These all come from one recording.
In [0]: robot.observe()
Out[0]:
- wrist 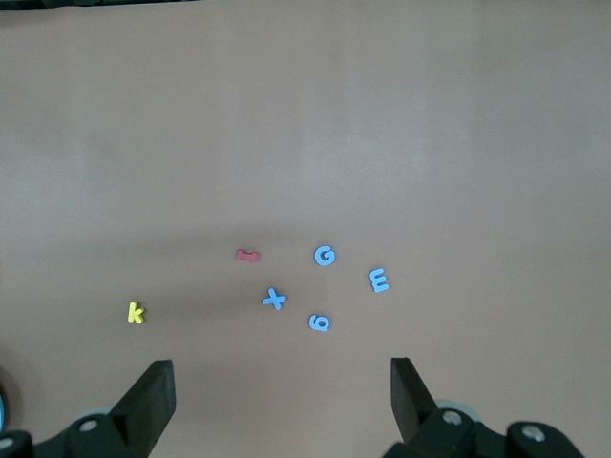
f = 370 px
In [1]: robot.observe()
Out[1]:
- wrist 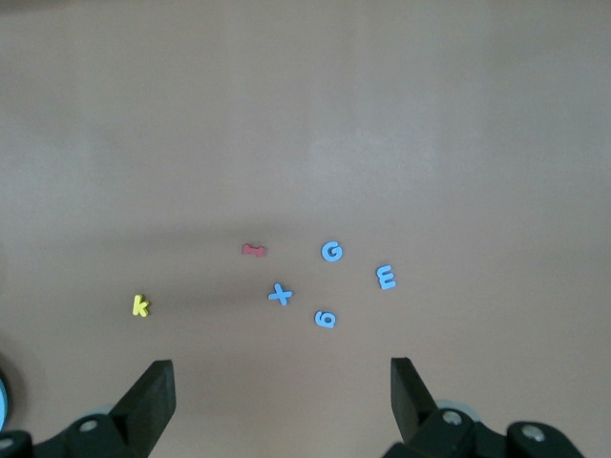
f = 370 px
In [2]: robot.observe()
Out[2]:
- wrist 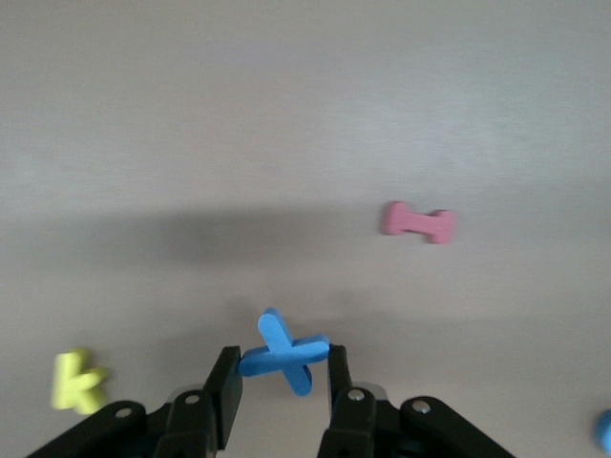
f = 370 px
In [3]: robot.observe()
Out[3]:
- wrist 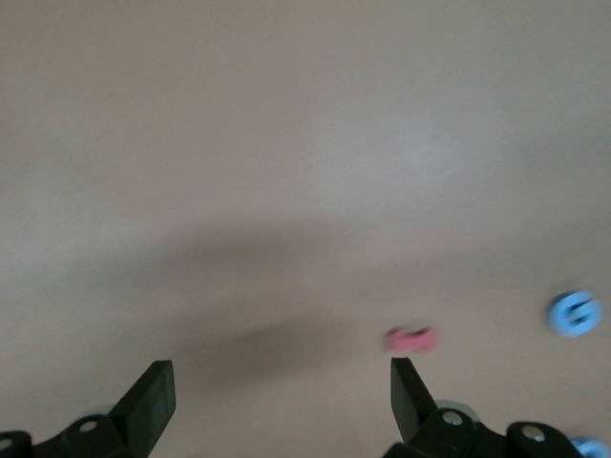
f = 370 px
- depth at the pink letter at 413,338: 28.0 centimetres
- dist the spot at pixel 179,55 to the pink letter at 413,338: 27.6 centimetres
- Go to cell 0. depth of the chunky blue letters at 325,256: 60.0 centimetres
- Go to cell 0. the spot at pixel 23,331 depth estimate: 60.9 centimetres
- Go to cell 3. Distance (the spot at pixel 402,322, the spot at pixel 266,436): 14.1 centimetres
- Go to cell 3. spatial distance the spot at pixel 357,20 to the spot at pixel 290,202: 14.3 centimetres
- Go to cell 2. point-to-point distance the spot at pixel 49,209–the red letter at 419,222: 19.4 centimetres
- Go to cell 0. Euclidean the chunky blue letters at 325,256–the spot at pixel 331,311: 9.4 centimetres
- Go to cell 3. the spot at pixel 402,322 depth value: 28.6 centimetres
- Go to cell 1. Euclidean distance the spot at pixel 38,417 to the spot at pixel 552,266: 90.0 centimetres
